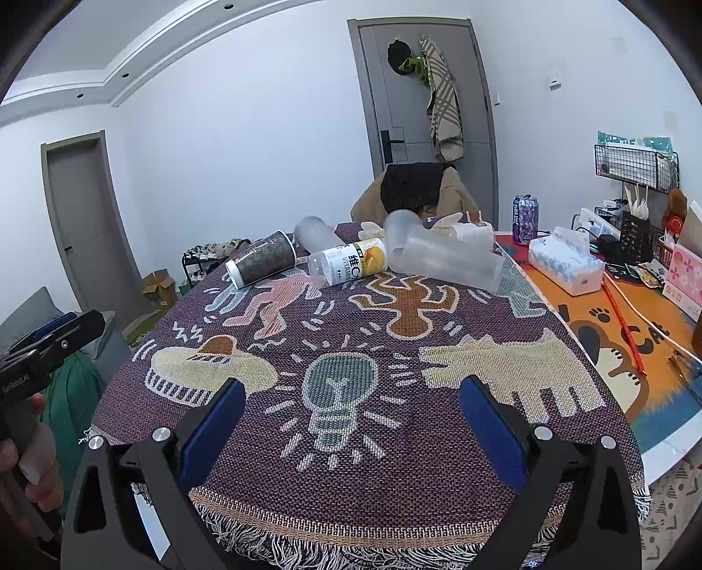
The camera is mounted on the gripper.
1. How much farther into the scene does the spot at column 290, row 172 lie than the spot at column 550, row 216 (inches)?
about 28.2 inches
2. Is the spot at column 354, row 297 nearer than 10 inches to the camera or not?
no
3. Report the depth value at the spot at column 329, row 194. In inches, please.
about 71.5 inches
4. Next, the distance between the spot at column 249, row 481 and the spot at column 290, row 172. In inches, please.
about 76.3 inches
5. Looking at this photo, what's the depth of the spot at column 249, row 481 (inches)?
about 6.9 inches
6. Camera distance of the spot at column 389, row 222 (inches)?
about 21.4 inches
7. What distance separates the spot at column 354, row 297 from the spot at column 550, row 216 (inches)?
about 49.0 inches
